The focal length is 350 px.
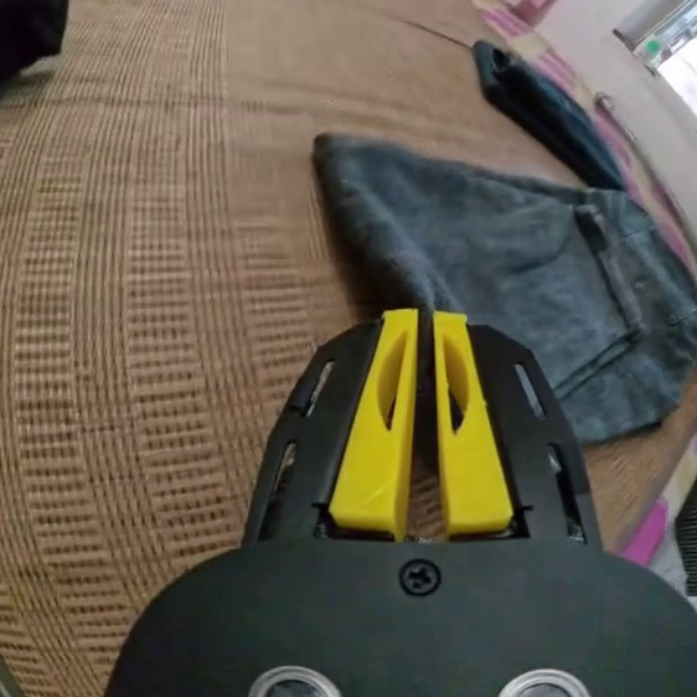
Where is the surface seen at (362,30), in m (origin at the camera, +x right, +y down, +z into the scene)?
(-0.007, -0.372, 0.309)

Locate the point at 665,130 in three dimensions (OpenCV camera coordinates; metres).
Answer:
(1.007, -0.715, 0.669)

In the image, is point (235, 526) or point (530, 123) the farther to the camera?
point (530, 123)

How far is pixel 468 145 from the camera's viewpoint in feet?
0.956

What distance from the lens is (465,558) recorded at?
5.3 cm

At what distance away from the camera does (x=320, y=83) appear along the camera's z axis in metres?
0.241

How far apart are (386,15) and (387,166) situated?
376 mm

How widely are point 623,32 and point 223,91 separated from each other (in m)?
1.533

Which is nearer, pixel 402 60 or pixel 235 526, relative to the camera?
pixel 235 526

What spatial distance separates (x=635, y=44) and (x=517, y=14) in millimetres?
604

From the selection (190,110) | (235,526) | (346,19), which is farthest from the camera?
(346,19)

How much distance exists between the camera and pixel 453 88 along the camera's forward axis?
1.086ft

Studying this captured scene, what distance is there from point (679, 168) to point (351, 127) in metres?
1.195

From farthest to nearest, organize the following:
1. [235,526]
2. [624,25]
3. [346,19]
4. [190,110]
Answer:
[624,25]
[346,19]
[190,110]
[235,526]

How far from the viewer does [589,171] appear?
38.6 centimetres

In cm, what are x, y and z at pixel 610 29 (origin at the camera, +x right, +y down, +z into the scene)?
(90.9, -120.7, 68.4)

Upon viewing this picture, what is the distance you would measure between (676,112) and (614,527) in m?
1.308

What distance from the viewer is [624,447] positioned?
23.4cm

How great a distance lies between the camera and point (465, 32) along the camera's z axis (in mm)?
471

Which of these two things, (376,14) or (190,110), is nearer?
(190,110)

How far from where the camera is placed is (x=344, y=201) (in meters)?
0.191

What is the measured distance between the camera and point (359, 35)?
30.0 cm

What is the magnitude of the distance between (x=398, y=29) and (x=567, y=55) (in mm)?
1204
